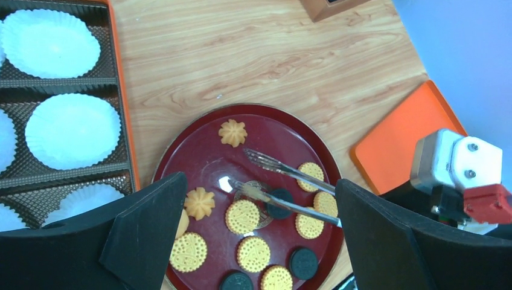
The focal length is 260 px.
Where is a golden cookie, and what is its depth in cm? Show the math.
Pixel: (189, 252)
Edge pixels: (184, 271), (194, 233)
Size in the image = √((194 - 184)² + (271 - 233)²) = 39 px
Real size ≈ 4.8 cm
Depth = focal length × real size / size in the image = 260 × 4.8 / 39 = 32.0 cm
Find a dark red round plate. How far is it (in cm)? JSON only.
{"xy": [212, 162], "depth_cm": 37.7}
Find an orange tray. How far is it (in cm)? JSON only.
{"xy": [383, 152], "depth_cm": 51.5}
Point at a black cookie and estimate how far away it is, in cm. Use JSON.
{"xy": [303, 259], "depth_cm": 38.7}
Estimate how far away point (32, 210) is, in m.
0.282
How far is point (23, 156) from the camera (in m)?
0.286
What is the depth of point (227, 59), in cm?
42.7
